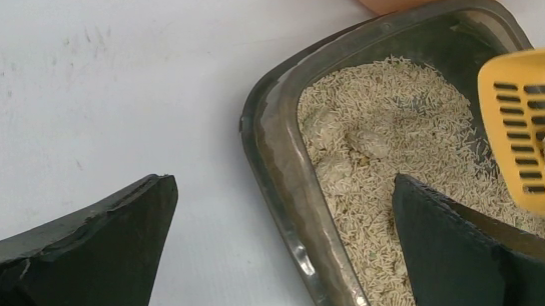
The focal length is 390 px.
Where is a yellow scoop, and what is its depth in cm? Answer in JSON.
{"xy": [523, 105], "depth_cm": 23.9}
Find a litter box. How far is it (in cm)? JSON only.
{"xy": [452, 35], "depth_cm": 36.8}
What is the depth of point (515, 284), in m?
0.069
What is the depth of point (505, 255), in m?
0.073
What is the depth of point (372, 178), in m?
0.348
